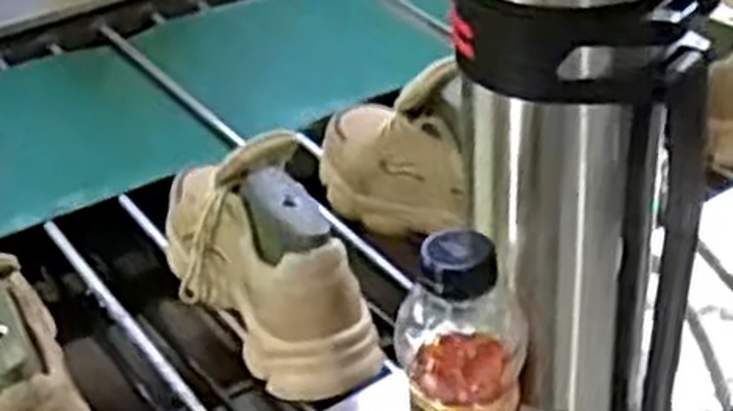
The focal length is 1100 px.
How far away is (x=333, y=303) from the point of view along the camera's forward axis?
809mm

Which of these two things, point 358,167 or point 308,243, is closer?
point 308,243

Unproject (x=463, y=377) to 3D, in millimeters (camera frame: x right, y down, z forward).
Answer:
(51, 90, 581)

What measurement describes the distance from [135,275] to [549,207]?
0.944m

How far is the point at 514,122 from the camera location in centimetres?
57.5

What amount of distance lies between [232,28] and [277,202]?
61.7 cm

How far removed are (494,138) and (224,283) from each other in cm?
36.7

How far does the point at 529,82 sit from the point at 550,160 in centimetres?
4.9

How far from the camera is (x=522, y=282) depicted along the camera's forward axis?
2.041 feet

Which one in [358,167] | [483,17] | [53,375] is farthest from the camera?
[358,167]

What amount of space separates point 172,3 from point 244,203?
2.227ft

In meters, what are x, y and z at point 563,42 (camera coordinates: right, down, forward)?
(0.098, -0.081, 0.545)

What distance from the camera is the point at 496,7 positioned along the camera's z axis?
0.544 metres

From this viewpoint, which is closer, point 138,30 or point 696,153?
point 696,153

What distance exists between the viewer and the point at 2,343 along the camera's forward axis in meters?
0.706

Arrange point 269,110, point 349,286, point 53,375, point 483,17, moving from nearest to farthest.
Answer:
point 483,17 → point 53,375 → point 349,286 → point 269,110

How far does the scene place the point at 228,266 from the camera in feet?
2.872

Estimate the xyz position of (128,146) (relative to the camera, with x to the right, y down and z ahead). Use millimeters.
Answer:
(-278, -70, 1284)

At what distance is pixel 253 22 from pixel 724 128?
618 mm

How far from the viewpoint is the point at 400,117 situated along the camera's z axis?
3.221 feet

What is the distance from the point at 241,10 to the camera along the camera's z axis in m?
1.430

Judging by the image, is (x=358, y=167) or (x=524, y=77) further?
(x=358, y=167)

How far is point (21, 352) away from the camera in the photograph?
0.708 m
